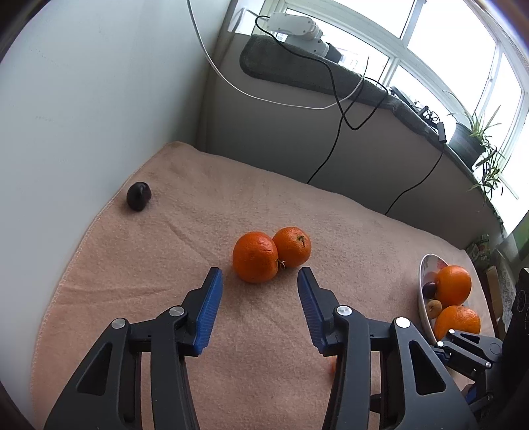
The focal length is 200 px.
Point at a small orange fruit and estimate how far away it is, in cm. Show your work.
Position in the image: (254, 257)
Edges: (255, 231), (255, 282)
Span in the image = 282 - 231 = 51 px
True span: about 4.0 cm
Distance = focal length * true span / span in the image = 200 * 4.0 / 51 = 15.7 cm
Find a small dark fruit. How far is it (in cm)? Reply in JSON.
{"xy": [138, 194], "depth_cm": 16.4}
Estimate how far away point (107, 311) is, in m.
0.104
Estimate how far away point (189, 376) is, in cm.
9.7
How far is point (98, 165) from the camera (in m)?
0.124
